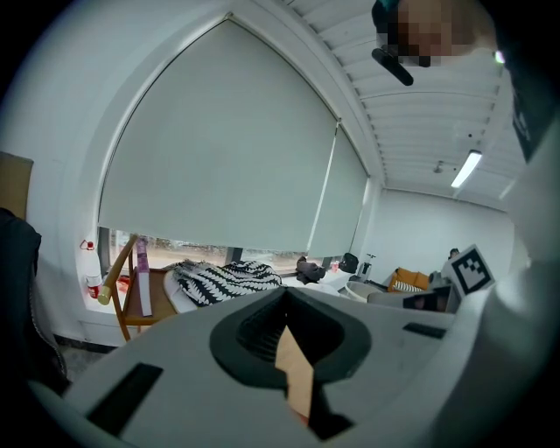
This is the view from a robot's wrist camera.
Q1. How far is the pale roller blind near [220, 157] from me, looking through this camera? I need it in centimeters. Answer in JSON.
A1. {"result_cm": 71.6}

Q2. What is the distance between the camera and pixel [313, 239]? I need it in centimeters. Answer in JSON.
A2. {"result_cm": 155.2}

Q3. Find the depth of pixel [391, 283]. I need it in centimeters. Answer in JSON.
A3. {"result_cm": 230.5}

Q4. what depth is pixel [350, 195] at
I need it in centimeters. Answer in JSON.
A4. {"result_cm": 211.8}

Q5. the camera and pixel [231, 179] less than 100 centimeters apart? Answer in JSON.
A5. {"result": true}

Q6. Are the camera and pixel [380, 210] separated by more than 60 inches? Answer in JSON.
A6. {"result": true}

